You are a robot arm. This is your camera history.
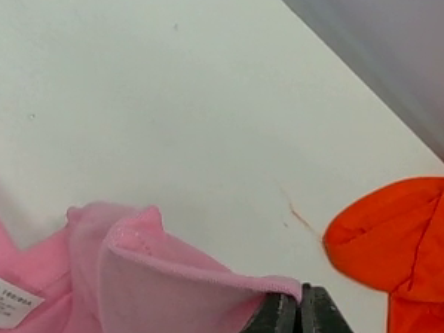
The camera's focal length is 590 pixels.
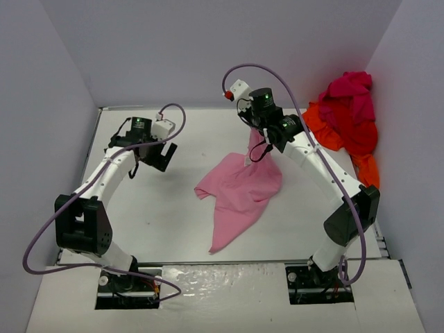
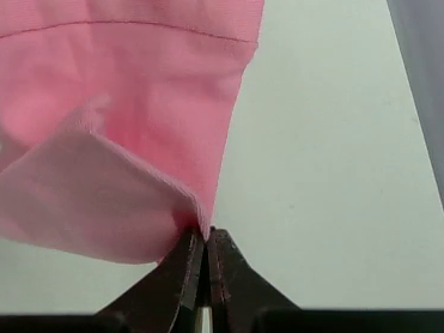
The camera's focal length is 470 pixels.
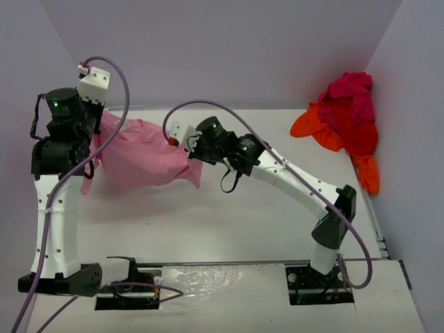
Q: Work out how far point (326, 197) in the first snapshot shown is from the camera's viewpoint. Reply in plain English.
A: Point (326, 197) in the first snapshot shown lies at roughly 0.515 m from the camera.
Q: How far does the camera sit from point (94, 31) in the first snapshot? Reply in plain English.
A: Seen from the camera, point (94, 31) in the first snapshot lies at a depth of 0.436 m.
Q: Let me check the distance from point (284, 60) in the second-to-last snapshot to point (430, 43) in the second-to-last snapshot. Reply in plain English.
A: The distance from point (284, 60) in the second-to-last snapshot to point (430, 43) in the second-to-last snapshot is 0.205 m.
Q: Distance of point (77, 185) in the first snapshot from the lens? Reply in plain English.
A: The camera is separated from point (77, 185) in the first snapshot by 0.413 m.
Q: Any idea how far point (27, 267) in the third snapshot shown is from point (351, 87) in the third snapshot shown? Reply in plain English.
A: Straight-line distance, point (27, 267) in the third snapshot shown to point (351, 87) in the third snapshot shown: 0.375 m.
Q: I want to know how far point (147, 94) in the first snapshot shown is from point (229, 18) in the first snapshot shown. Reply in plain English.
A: Taking depth into account, point (147, 94) in the first snapshot shown and point (229, 18) in the first snapshot shown are 0.102 m apart.
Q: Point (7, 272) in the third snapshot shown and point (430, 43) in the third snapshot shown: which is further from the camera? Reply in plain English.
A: Seen from the camera, of point (7, 272) in the third snapshot shown and point (430, 43) in the third snapshot shown the further one is point (430, 43) in the third snapshot shown.
